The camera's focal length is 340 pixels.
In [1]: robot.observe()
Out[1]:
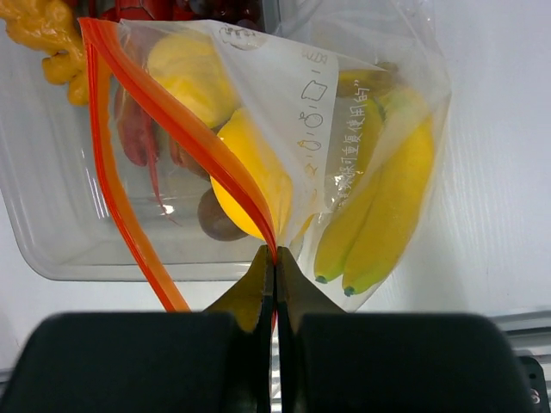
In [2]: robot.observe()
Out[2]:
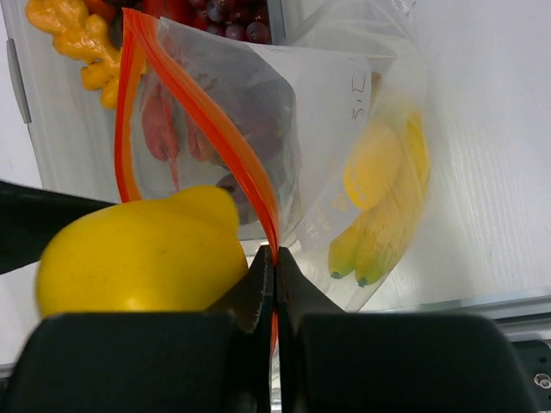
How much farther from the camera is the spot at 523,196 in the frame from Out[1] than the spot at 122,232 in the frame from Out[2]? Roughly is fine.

20 cm

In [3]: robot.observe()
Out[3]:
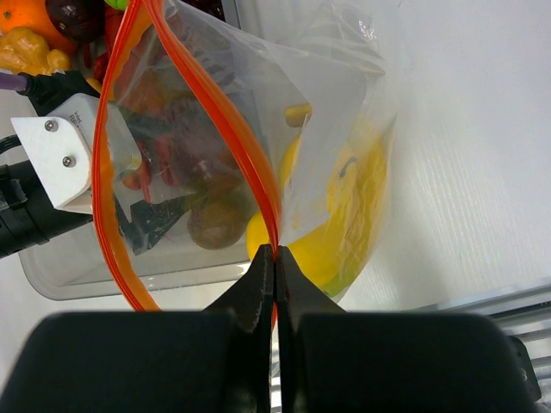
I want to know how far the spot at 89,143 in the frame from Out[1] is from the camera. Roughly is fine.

41 cm

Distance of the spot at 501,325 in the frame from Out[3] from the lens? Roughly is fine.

36 cm

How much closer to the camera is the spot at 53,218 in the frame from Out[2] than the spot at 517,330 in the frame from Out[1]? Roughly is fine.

20 cm

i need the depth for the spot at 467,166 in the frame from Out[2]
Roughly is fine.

33 cm

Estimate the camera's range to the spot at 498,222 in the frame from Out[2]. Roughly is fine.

33 cm

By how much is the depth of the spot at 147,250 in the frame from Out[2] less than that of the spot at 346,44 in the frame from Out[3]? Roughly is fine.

24 cm

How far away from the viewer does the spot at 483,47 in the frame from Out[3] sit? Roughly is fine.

32 cm

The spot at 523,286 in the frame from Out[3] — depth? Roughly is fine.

35 cm

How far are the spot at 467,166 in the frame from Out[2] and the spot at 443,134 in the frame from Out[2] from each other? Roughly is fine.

4 cm

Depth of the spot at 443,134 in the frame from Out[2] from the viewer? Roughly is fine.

33 cm

